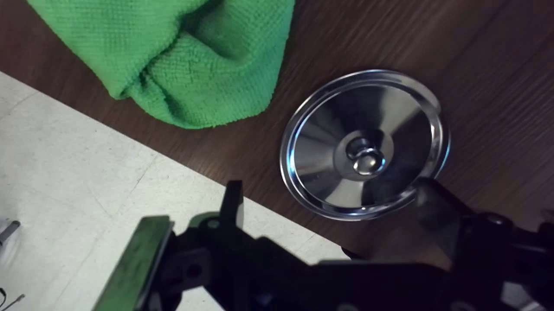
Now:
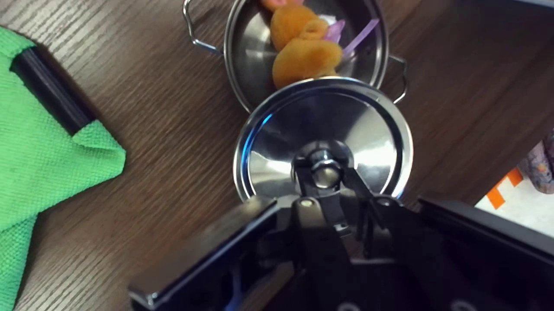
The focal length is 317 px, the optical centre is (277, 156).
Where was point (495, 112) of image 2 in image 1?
out of view
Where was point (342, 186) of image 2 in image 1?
moved
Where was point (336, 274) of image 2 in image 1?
on the gripper
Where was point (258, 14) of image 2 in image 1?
out of view
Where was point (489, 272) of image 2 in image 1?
on the gripper
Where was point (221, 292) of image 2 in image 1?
on the gripper
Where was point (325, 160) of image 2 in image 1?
moved
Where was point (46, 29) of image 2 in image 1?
out of view
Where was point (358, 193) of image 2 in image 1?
on the gripper
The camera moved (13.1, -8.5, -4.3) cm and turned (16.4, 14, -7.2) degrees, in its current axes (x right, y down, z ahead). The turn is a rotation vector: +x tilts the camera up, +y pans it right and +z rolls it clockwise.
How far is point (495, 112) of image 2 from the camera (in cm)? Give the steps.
In image 1: out of view, so can't triangulate
Estimated depth ≈ 25.1 cm
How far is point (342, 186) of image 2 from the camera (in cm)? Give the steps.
In image 1: it moved, so can't triangulate
Estimated depth ≈ 16.1 cm
